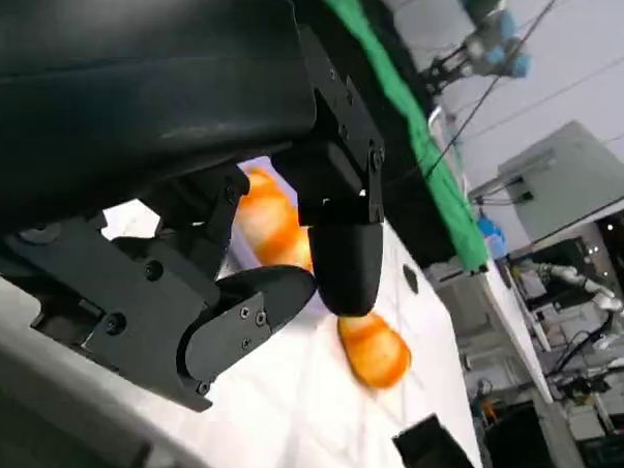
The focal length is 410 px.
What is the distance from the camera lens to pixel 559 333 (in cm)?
327.9

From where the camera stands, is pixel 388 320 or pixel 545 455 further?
pixel 545 455

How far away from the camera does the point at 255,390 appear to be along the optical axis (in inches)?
11.06

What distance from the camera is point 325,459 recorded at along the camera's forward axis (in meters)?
0.31

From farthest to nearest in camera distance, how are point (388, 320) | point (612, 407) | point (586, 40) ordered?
1. point (612, 407)
2. point (586, 40)
3. point (388, 320)

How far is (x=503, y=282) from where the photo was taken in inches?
57.00

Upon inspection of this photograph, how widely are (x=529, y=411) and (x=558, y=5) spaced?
2117mm

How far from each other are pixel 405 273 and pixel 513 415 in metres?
2.18

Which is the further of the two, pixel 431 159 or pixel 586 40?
pixel 586 40

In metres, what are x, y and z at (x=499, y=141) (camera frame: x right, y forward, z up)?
(0.946, 2.033, 0.470)

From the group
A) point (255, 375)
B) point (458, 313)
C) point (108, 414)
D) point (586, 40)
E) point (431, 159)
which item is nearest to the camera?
point (108, 414)

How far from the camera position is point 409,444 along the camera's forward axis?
0.23m

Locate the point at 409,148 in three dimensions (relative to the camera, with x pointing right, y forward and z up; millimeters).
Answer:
(219, 916, 193)

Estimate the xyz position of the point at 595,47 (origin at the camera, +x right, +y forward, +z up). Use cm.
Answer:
(125.4, 176.2, 83.1)

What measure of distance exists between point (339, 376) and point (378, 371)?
42mm

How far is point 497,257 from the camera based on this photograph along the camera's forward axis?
4.542 ft

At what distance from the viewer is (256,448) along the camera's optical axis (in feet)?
0.85

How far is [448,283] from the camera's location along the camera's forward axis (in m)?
1.08

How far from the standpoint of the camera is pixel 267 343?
316mm

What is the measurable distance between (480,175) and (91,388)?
7.262 feet

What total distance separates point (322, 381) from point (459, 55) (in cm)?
117.1

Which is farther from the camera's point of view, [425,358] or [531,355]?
[531,355]

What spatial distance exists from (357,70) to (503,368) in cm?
214.1
